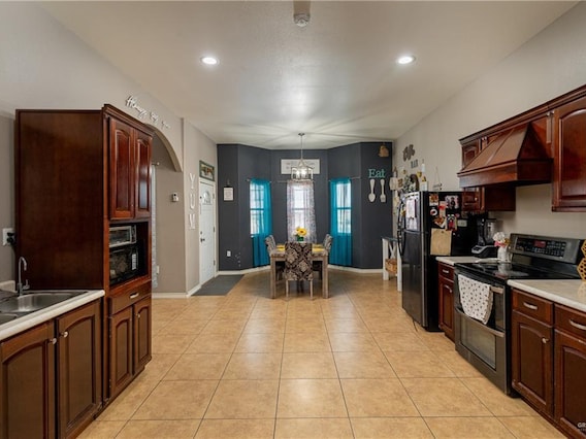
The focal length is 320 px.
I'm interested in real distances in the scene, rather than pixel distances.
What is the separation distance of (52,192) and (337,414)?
8.14 feet

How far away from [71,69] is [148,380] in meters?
2.71

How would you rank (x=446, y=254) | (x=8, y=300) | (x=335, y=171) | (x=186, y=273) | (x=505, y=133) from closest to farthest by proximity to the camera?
1. (x=8, y=300)
2. (x=505, y=133)
3. (x=446, y=254)
4. (x=186, y=273)
5. (x=335, y=171)

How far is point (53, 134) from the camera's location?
89.1 inches

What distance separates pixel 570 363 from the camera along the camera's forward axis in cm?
184

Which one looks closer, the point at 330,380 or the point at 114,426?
the point at 114,426

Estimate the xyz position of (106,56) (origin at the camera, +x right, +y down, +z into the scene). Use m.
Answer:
(-1.78, -1.57, 3.19)

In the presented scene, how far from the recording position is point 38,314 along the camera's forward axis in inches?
69.0

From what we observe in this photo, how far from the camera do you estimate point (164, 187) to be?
546 cm

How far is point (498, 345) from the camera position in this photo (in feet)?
8.09

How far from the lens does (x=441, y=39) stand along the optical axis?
9.36 feet

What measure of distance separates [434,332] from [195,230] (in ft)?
14.1

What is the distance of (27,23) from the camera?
7.76 feet

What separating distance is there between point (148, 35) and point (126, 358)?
2672mm

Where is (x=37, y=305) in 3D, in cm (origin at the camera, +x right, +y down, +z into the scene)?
(-164, 55, 216)

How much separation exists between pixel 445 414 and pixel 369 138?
5.63 metres

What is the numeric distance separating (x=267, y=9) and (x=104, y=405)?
10.3ft

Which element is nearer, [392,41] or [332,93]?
[392,41]

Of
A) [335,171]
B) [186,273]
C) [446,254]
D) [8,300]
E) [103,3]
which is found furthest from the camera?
[335,171]

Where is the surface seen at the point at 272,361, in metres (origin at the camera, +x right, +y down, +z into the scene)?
(-0.19, 1.35, 3.11)

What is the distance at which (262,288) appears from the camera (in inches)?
240

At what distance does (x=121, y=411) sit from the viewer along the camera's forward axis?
94.4 inches

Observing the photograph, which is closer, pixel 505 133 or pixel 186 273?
pixel 505 133
